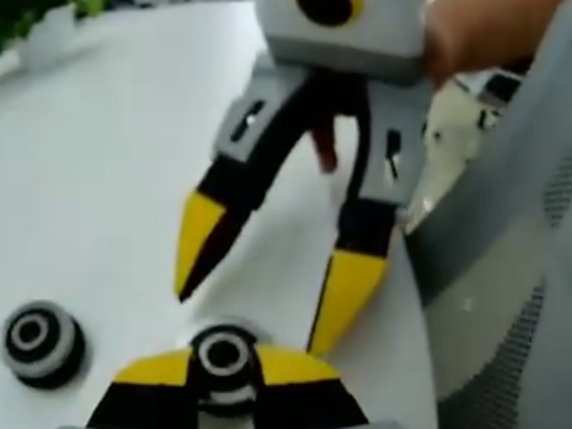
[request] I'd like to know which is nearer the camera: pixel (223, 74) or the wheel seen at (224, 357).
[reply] The wheel seen at (224, 357) sits closer.
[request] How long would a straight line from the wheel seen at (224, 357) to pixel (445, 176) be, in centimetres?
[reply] About 178.6 centimetres.
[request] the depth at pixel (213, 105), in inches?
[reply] It's about 13.6 inches away.
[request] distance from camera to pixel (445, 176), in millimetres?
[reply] 1649 millimetres, roughly.
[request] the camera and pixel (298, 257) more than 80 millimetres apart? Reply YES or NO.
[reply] YES
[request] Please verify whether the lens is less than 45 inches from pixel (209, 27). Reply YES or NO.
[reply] YES
